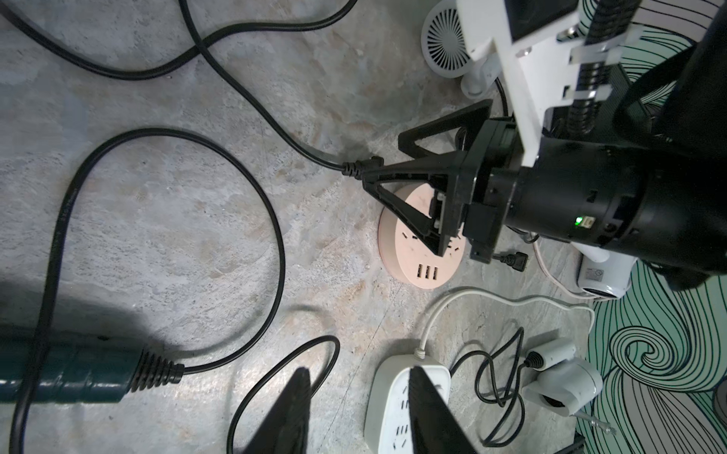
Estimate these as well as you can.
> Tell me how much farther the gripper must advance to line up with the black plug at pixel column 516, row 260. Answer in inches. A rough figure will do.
10 inches.
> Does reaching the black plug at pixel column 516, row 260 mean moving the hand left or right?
Right.
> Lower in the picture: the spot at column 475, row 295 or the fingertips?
The fingertips.
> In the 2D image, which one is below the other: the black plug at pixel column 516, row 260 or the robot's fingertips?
The robot's fingertips.
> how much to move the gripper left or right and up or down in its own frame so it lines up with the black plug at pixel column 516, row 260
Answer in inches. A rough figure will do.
10 inches to the right, then 5 inches down.
